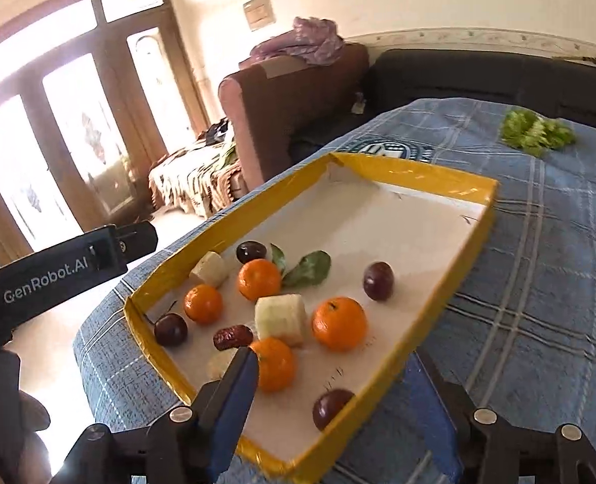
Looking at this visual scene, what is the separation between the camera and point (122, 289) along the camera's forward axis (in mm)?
334

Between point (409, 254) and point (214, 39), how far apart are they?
3.153 m

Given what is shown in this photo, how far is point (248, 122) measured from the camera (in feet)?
4.333

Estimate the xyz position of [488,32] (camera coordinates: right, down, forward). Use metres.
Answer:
(0.948, -1.153, 1.134)

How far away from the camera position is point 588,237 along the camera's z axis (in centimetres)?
21.2

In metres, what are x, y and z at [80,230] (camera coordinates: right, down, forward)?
(-2.123, -0.173, 2.497)

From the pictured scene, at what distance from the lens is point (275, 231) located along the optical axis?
351 millimetres

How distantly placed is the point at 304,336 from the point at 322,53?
4.822ft

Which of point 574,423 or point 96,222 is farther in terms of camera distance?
point 96,222

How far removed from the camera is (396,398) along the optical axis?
0.549 ft

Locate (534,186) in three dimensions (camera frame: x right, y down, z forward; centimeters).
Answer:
(28.7, -7.8, 29.9)

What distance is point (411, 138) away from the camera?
49.0 centimetres

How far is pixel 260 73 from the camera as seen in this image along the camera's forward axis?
4.152 feet

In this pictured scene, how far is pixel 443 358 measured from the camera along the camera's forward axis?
0.179m

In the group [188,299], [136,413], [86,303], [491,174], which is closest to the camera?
[136,413]

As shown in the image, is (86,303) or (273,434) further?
(86,303)

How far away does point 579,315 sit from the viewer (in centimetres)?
16.1

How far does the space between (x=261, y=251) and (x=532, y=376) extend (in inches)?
10.01

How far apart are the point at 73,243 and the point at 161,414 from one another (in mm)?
157

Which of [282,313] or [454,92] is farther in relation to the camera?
[454,92]

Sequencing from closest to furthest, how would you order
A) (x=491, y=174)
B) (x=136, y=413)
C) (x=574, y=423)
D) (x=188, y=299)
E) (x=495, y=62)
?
1. (x=574, y=423)
2. (x=136, y=413)
3. (x=188, y=299)
4. (x=491, y=174)
5. (x=495, y=62)

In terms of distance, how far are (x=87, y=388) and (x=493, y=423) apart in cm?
32.6

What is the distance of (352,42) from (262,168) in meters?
1.129
